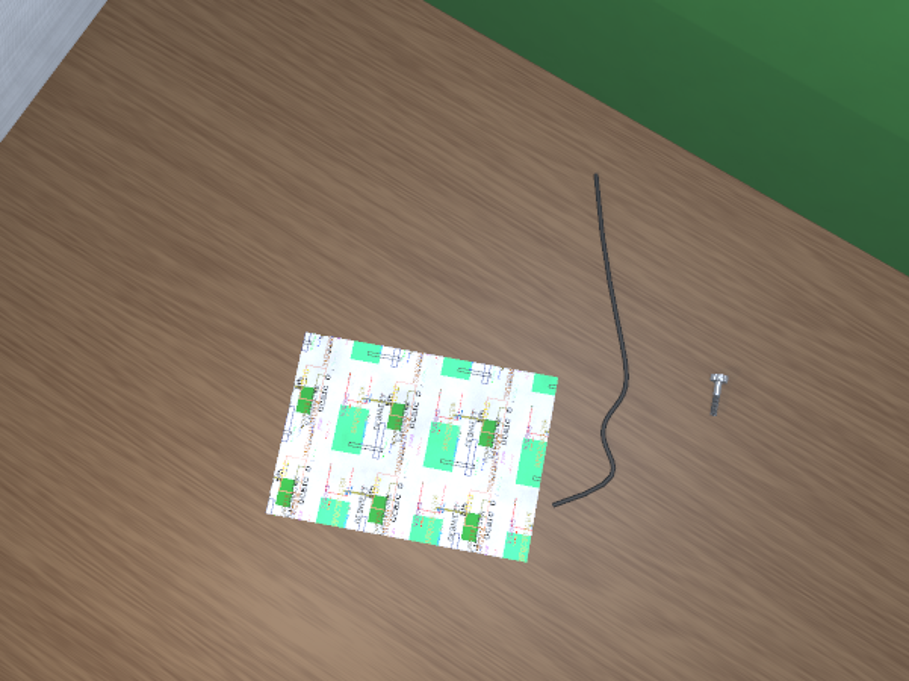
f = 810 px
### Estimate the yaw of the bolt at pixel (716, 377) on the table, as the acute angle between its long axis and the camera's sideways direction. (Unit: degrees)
78

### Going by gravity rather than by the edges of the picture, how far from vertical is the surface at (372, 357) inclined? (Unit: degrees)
90

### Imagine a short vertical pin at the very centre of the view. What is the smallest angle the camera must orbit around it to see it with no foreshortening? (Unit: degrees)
79

